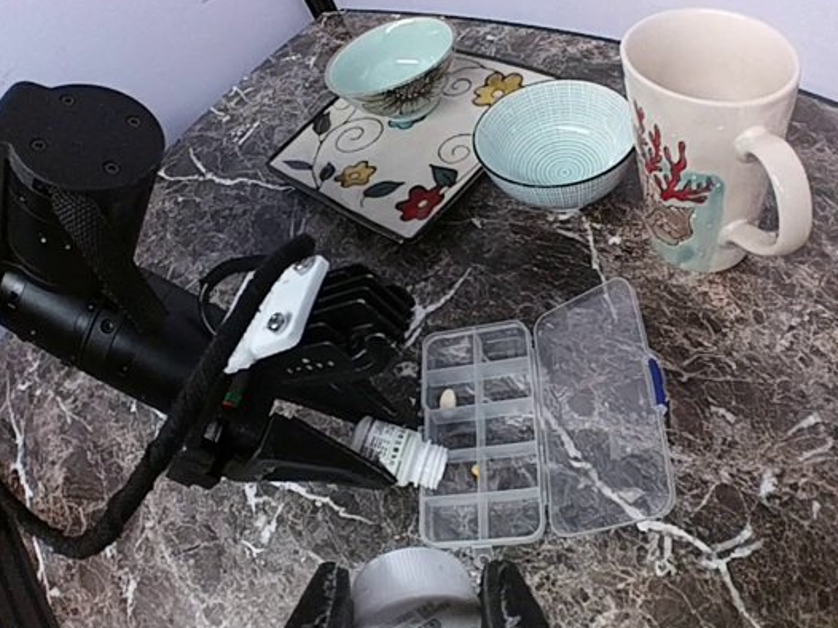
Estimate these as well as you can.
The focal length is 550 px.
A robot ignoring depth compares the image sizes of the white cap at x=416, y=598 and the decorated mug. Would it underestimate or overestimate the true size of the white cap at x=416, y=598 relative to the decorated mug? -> overestimate
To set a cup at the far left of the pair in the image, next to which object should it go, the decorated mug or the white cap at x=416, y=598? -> the white cap
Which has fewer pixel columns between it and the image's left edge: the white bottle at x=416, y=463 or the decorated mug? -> the white bottle
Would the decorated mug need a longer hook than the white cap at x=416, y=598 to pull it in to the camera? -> yes
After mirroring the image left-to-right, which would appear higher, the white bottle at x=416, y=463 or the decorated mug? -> the decorated mug
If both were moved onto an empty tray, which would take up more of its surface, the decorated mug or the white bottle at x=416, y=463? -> the decorated mug
